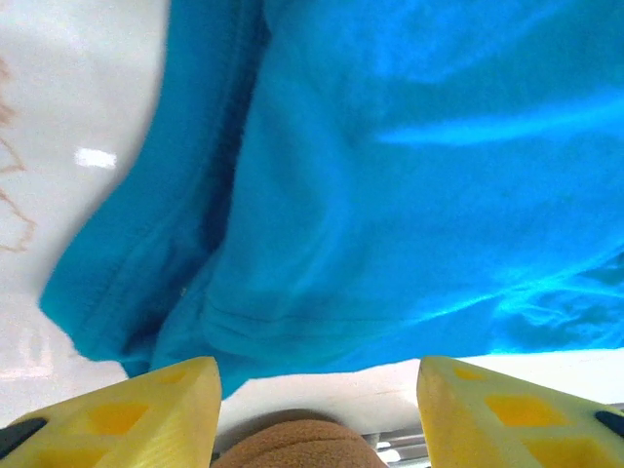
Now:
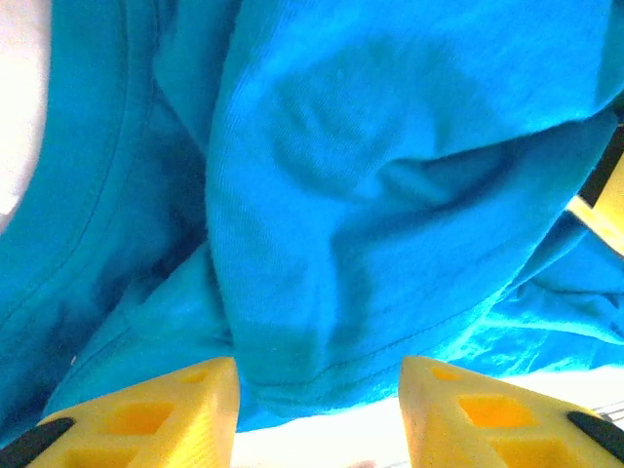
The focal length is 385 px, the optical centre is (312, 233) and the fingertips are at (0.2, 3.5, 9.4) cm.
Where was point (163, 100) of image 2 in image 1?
[268, 41]
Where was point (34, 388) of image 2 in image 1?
[149, 316]
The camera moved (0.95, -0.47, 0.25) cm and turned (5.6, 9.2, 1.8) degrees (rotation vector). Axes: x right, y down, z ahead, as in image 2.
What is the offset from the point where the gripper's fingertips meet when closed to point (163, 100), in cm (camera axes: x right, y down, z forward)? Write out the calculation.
Match in image 1: (268, 41)
Lens distortion: small
Corrected for the turn = (268, 41) rotated by (-5.6, -9.2, -1.8) degrees = (201, 83)
Shift in x = 201 - 163 = 38 px
Pixels from centre = 201 - 312 = -111 px
Depth = (focal length × move right - pixels from centre × move ahead) / shift = (385 × 0.95 - (-111) × 0.25) / 38 = (365.75 - (-27.75)) / 38 = 393.5 / 38 = 10.4 cm
Right of the camera = (x - centre x) × depth / focal length = (163 - 312) × 10.4 / 385 = -4.0 cm
Down from the camera = (y - centre y) × depth / focal length = (100 - 233) × 10.4 / 385 = -3.6 cm
From the fingertips = (right, down, depth) - fingertips = (-4.0, -3.6, 10.4) - (0.2, 3.5, 9.4) = (-4.2, -7.1, 1.0) cm
Would closing now pinch that exact spot? no
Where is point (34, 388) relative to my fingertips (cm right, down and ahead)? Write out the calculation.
Match in image 1: (149, 316)
Lens distortion: small
Corrected for the turn = (149, 316) rotated by (-5.6, -9.2, -1.8) degrees = (68, 373)
Shift in x = 68 - 34 = 34 px
Pixels from centre = 68 - 312 = -244 px
Depth = (focal length × move right - pixels from centre × move ahead) / shift = (385 × 0.95 - (-244) × 0.25) / 34 = (365.75 - (-61)) / 34 = 426.75 / 34 = 12.6 cm
Right of the camera ≈ -9.2 cm
Down from the camera ≈ 5.2 cm
From the fingertips = (right, down, depth) - fingertips = (-9.2, 5.2, 12.6) - (0.2, 3.5, 9.4) = (-9.4, 1.7, 3.2) cm
Would closing now pinch that exact spot? no
